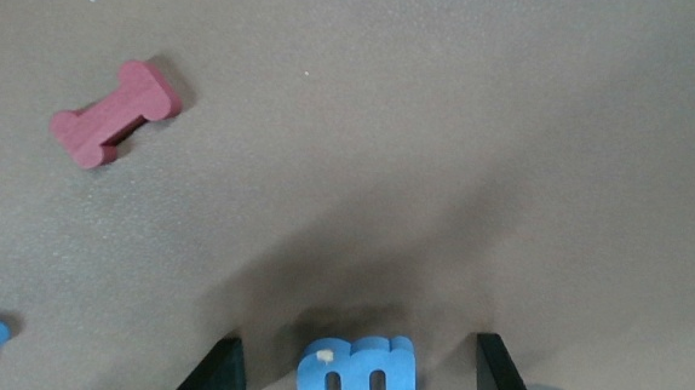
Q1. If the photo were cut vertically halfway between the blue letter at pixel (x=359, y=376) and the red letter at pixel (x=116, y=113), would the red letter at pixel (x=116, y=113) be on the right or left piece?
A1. left

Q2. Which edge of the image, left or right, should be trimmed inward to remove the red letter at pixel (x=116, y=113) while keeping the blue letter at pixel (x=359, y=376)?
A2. left

